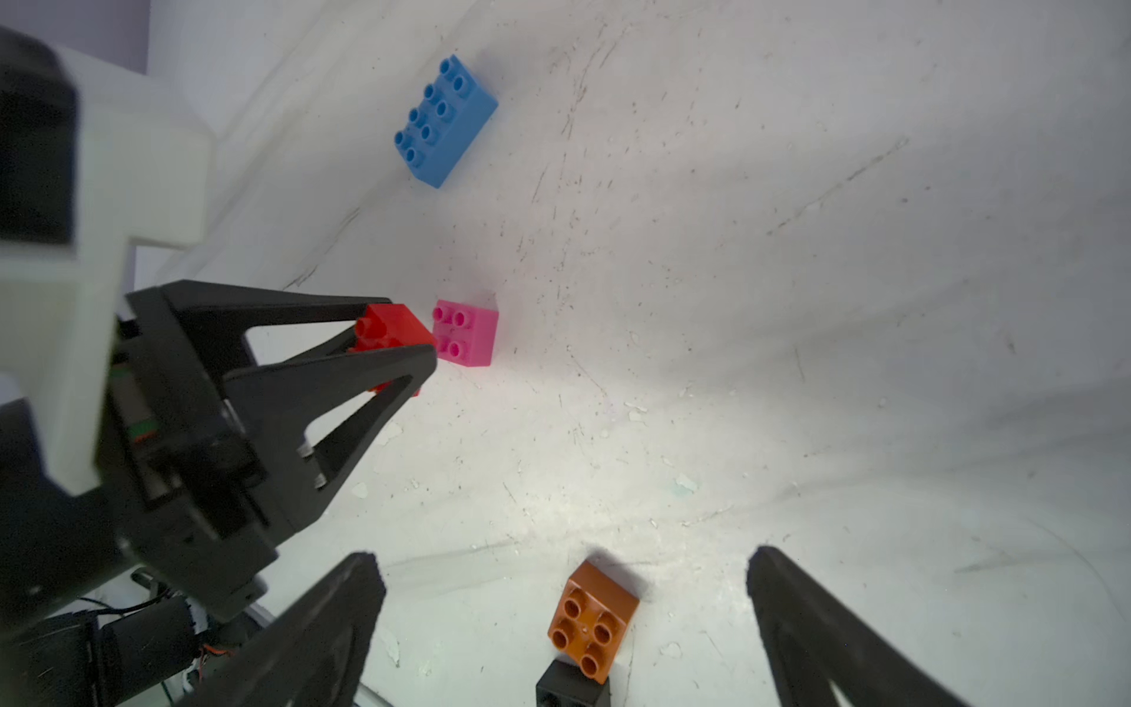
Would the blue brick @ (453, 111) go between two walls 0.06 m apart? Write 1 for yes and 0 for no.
1
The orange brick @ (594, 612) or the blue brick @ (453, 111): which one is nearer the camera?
orange brick
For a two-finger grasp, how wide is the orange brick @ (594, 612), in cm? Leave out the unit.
3.2
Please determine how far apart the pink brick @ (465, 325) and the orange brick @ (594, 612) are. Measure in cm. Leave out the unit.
14.8
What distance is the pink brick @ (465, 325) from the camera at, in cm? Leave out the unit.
22.2
